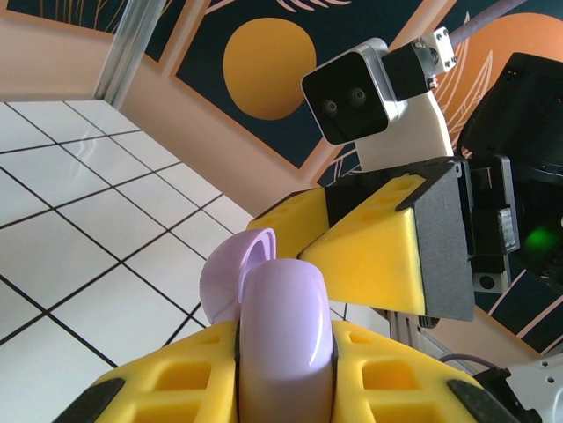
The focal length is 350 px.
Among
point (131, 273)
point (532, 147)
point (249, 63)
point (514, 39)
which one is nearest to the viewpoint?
point (532, 147)

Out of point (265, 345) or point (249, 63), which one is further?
point (249, 63)

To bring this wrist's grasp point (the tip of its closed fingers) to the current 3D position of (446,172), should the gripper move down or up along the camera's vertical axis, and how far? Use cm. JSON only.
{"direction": "up", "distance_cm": 4.9}

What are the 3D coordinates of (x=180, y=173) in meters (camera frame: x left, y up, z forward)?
(0.179, 0.073, 0.627)

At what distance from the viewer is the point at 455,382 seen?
0.066 meters

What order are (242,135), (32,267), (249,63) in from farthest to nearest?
1. (242,135)
2. (249,63)
3. (32,267)

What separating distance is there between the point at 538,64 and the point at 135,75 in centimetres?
70.5

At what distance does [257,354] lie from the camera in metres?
0.066

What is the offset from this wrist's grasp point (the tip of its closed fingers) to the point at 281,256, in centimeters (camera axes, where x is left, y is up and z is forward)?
(0.1, 1.5, 6.0)

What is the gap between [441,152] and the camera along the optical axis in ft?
0.552

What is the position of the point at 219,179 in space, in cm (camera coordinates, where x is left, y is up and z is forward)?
(12.5, 7.1, 72.1)

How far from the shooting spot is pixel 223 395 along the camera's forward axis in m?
0.064

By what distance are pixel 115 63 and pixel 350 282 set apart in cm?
73.2

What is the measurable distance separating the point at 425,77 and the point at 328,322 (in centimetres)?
13.3

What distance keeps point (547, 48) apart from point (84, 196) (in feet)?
2.298

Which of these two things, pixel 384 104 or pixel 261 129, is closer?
pixel 384 104

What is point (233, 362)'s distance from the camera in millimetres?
75

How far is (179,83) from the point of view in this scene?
2.248 ft

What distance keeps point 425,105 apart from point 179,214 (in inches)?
17.00

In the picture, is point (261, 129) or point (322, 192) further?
point (261, 129)

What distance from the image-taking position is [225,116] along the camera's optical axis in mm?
683

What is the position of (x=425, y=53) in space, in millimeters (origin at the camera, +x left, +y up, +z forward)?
(-67, 74, 160)

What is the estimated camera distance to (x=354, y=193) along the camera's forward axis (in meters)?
0.185

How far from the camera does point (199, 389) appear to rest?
0.066m

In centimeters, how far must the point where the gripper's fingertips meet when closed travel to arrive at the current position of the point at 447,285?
6.5

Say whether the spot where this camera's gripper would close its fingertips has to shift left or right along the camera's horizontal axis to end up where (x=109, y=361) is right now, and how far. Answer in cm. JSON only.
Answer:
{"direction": "left", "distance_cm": 15.2}

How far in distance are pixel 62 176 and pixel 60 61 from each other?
257 mm
